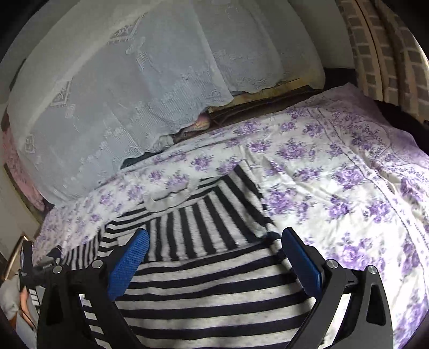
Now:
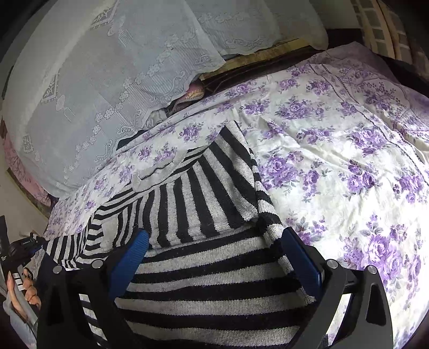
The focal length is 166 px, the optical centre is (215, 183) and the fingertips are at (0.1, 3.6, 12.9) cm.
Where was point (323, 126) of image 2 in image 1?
[314, 166]
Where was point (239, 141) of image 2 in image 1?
[249, 178]
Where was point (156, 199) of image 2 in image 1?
[177, 219]
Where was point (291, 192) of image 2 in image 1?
[288, 218]
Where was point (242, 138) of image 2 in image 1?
[252, 176]
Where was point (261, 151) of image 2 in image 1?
[265, 186]
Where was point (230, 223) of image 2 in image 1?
[247, 239]
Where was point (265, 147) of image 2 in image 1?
[268, 183]
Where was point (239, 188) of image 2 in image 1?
[252, 215]
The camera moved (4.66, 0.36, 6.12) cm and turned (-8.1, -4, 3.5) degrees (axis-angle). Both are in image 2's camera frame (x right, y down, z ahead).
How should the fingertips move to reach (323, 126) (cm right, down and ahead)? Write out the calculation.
In image 1: (314, 166)
Lens distortion: too large to triangulate
Depth ≈ 21.2 cm
Right of the camera ≈ 17.2 cm
Down from the camera ≈ -9.1 cm
Offset = (right, down, depth) - fingertips = (17.2, -9.1, 21.2) - (0.1, 3.6, 12.9) = (17.1, -12.7, 8.3) cm
Between the fingers? no
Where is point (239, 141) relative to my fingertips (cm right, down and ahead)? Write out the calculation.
In image 1: (249, 178)
Lens distortion: small
Corrected for the turn = (249, 178) rotated by (8.1, 4, -3.5) degrees = (261, 151)
Shift in x = 261 - 239 = 22 px
Pixels from centre = 261 - 215 = 46 px
Depth = (focal length × move right - pixels from centre × move ahead) / shift = (166 × 4.66 - 46 × 6.12) / 22 = (773.56 - 281.52) / 22 = 492.04 / 22 = 22.4 cm
Right of the camera = (x - centre x) × depth / focal length = (239 - 215) × 22.4 / 166 = 3.2 cm
Down from the camera = (y - centre y) × depth / focal length = (141 - 183) × 22.4 / 166 = -5.7 cm
Offset = (right, down, depth) - fingertips = (3.2, -5.7, 22.4) - (0.1, 3.6, 12.9) = (3.1, -9.3, 9.5) cm
Between the fingers? no
